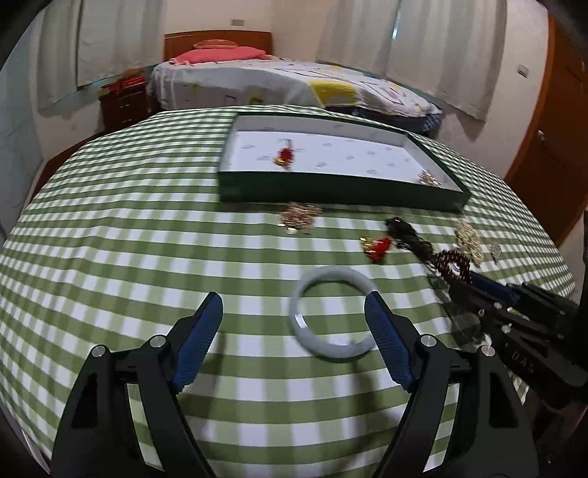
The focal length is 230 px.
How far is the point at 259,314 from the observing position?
143 mm

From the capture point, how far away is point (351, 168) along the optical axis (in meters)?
0.295

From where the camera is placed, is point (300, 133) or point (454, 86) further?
point (454, 86)

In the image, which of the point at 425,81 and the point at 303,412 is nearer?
the point at 303,412

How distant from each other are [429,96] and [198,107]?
161.3cm

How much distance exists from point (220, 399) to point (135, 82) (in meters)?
2.256

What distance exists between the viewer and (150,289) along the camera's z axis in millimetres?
141

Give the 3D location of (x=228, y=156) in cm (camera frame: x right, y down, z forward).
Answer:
(-8.0, -9.7, 25.5)

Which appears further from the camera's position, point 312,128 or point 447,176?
point 312,128

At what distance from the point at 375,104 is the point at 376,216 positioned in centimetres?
78.1

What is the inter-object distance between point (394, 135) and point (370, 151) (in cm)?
9.2

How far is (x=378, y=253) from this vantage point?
0.183m

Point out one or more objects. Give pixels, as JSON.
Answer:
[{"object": "pale bangle", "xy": [312, 342]}]

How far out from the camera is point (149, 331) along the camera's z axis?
0.391 ft

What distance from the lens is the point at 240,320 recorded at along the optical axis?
0.138 metres

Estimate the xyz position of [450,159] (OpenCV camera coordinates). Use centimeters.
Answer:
(39.0, -19.3, 44.4)

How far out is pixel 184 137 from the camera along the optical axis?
0.324 meters

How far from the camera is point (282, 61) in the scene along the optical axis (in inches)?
66.49
